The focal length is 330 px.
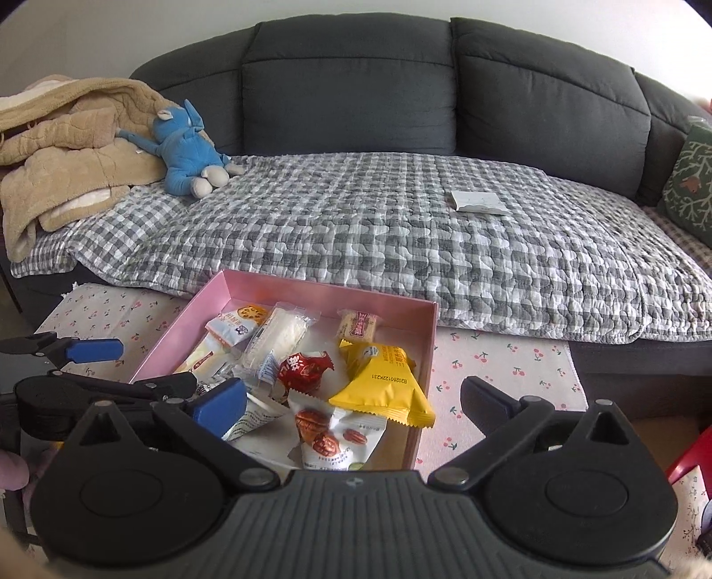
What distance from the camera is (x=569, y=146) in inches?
24.65

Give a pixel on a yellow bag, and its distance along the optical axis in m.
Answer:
(385, 378), 0.225 m

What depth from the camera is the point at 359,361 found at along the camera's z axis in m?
0.252

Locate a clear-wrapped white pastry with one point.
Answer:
(278,333)

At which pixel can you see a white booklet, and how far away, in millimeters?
[478, 201], 451 millimeters

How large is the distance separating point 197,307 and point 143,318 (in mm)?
128

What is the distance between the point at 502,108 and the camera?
2.106ft

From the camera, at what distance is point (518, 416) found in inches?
3.08

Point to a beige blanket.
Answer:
(66, 146)

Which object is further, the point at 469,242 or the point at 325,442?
the point at 469,242

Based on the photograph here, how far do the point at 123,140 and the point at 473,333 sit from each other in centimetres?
97.0

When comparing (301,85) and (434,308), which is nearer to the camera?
(434,308)

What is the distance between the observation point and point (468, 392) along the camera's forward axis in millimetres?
118

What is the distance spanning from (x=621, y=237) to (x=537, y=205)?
16.5 centimetres

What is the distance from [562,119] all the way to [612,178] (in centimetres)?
21.5

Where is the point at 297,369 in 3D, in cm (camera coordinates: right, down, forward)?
(-4.6, 5.6, 27.2)

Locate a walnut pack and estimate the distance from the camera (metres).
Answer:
(331, 438), 0.205 metres

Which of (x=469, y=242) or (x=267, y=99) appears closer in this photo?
(x=469, y=242)

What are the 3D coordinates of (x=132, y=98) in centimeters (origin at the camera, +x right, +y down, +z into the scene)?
(-65.7, -61.0, 68.1)

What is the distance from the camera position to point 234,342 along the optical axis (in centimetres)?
32.0

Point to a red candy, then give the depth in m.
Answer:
(305, 372), 0.271 m

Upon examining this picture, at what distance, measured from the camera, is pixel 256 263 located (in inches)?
15.94

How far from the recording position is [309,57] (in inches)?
27.05
